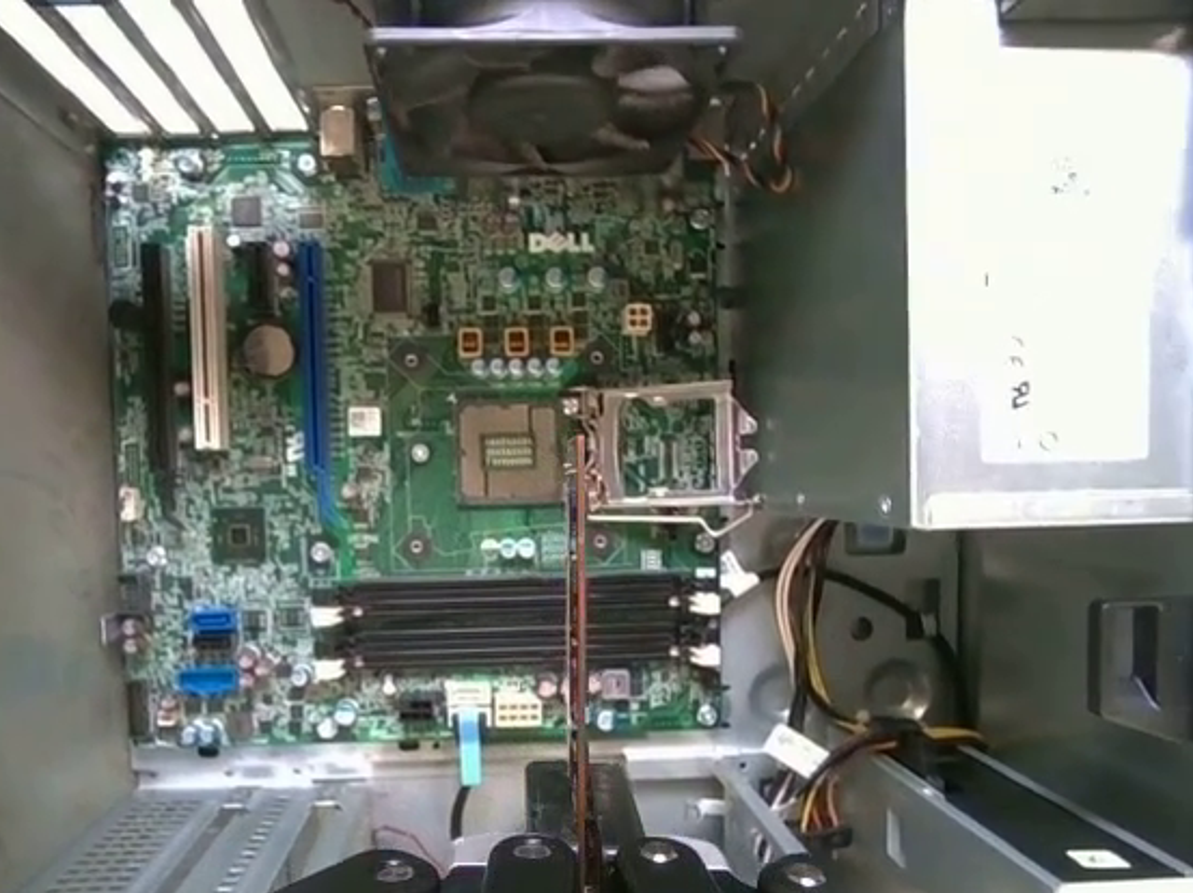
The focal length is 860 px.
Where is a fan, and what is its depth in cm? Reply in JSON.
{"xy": [570, 87], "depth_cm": 23.2}
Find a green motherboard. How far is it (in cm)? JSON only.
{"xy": [413, 328], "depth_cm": 34.4}
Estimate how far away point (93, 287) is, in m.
0.332
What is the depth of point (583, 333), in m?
0.346
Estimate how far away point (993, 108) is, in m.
0.205
